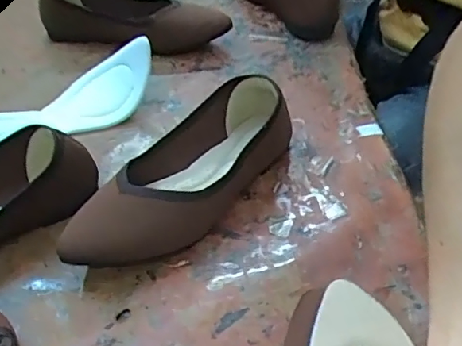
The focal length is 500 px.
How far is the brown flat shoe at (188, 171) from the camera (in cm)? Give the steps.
Opposite edges: (67, 264), (279, 88)
Real span parallel to the image plane ≈ 23.7 cm
Apparent span = √((279 - 67)² + (264 - 88)²) = 276 px
Distance from the camera = focal length · real span / apparent span = 500 · 23.7 / 276 = 42.9 cm
